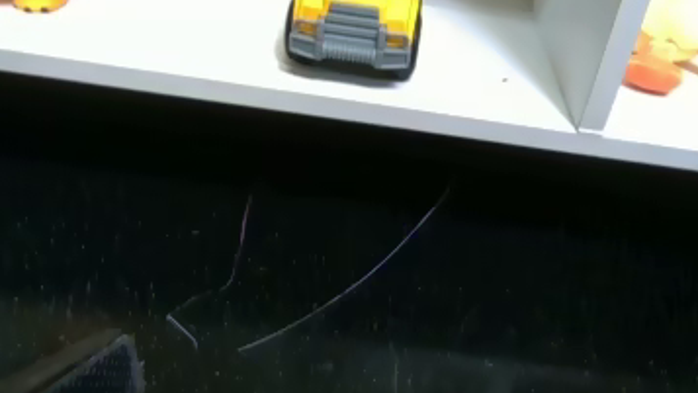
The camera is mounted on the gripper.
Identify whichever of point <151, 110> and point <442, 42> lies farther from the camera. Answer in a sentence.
When point <151, 110> and point <442, 42> are compared by camera distance, the farther is point <151, 110>.
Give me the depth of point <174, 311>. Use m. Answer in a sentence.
From where the picture was taken, point <174, 311> is about 0.301 m away.
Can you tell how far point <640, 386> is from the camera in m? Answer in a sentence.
The image puts point <640, 386> at a depth of 0.290 m.
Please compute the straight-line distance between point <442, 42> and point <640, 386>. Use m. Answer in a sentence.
The real-world distance between point <442, 42> and point <640, 386> is approximately 0.206 m.
